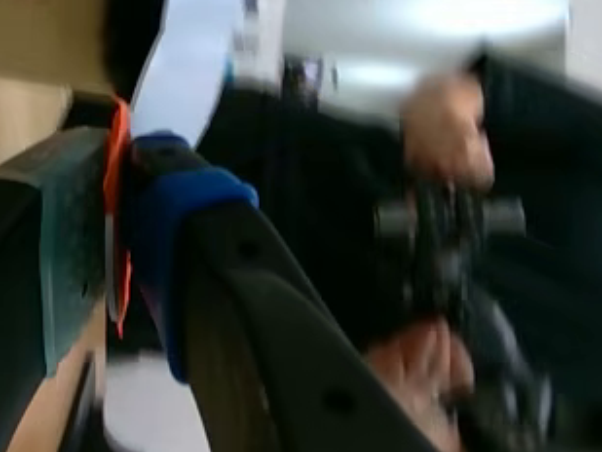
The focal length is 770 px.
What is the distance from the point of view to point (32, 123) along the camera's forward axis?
42.7 centimetres

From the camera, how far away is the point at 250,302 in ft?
0.263

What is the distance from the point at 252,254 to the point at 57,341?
3.4 centimetres

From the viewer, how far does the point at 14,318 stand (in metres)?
0.089

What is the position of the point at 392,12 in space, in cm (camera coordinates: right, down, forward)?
(28.8, -68.0, 242.8)

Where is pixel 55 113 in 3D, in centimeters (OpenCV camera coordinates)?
(-15.9, -7.2, 47.6)

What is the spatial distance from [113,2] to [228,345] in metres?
0.072

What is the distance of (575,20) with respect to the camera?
2393 mm

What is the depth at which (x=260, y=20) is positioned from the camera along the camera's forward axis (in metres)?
2.404

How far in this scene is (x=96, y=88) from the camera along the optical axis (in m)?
0.143

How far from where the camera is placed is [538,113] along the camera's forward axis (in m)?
0.871

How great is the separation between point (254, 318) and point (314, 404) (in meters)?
0.013

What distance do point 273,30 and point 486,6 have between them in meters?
0.664

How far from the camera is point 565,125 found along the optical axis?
2.869 ft

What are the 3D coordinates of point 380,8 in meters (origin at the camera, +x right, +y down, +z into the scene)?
(0.252, -0.693, 2.426)

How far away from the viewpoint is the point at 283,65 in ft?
8.053
